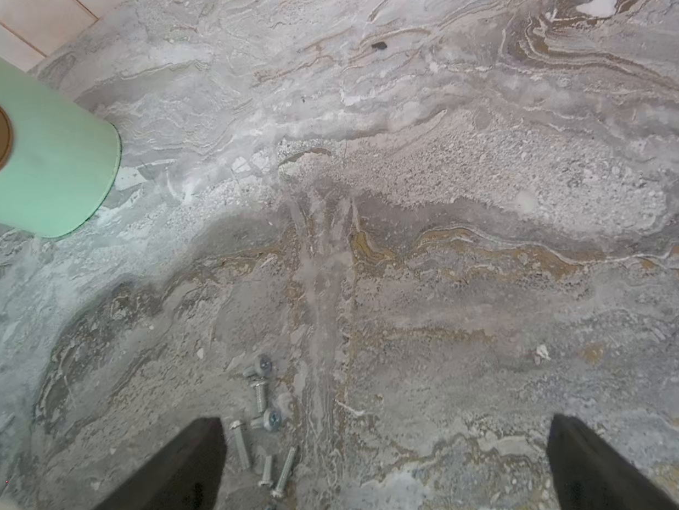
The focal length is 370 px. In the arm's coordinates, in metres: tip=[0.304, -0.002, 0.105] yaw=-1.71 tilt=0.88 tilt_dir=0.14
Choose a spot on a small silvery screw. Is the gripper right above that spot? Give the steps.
Small silvery screw: at (291, 456)
Where the gripper would land: (452, 411)
Error right in the picture ≈ -0.086 m
Error up in the picture ≈ -0.022 m
Picture right, in the arm's axes = (cos(yaw), sin(yaw)) = (cos(-1.71), sin(-1.71)) = (-0.139, -0.990)
Picture up, in the arm's axes = (-sin(yaw), cos(yaw)) = (0.990, -0.139)
Move = error right × picture right + error up × picture up = -0.086 × (-0.139, -0.990) + (-0.022) × (0.990, -0.139) = (-0.010, 0.088) m
New position = tip + move = (0.304, -0.002) + (-0.010, 0.088) = (0.294, 0.086) m
Distance to move = √((-0.010)² + 0.088²) = 0.089 m
Lined up (within 0.02 m)? 0.089 ≥ 0.02, so no
